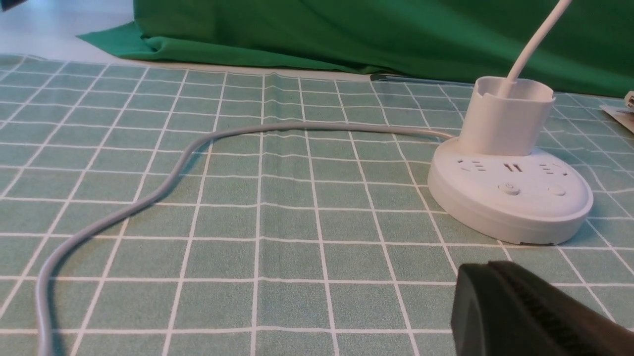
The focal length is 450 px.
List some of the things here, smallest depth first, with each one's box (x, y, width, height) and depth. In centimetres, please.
gray cable: [35, 122, 419, 234]; 25.1 cm
white round power strip: [428, 137, 165, 107]; 35.3 cm
green cloth: [80, 0, 554, 97]; 61.5 cm

